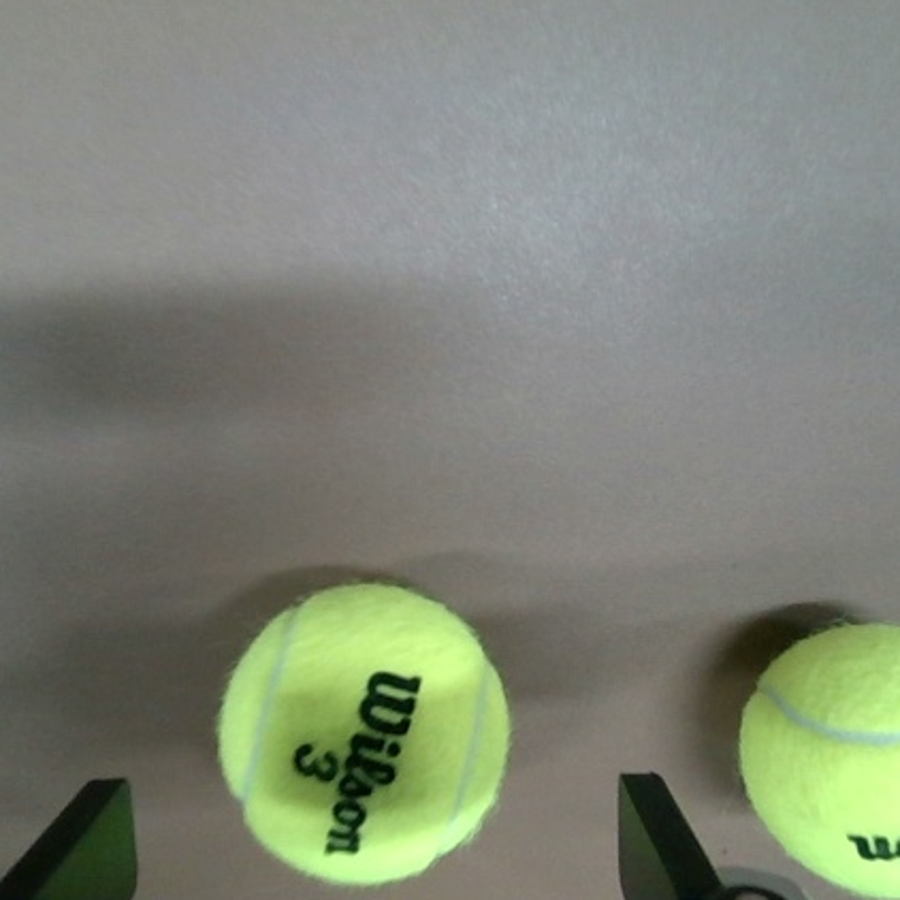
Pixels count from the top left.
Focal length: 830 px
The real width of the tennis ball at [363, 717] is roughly 6.2 centimetres.
